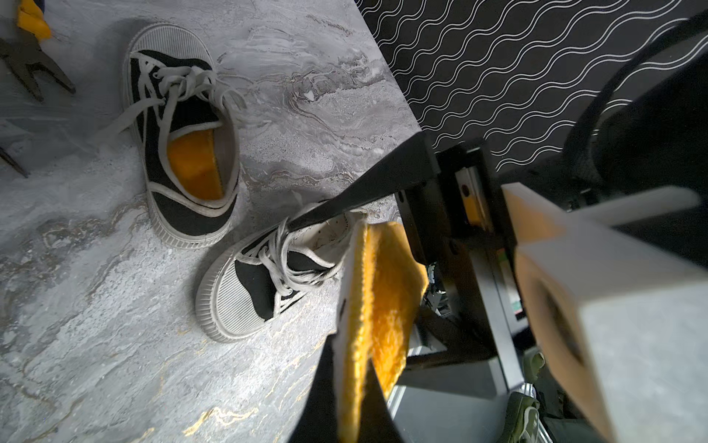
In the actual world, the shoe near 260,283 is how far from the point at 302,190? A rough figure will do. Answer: It's about 16 cm.
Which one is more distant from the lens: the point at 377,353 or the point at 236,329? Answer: The point at 236,329, it's more distant.
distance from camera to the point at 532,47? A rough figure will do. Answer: Looks like 48 cm.
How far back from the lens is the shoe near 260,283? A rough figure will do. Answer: About 28 cm from the camera.
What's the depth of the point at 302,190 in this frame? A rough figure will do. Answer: 39 cm.
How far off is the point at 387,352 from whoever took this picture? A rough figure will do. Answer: Close to 12 cm.
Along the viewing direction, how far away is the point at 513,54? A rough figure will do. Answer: That's 50 cm.
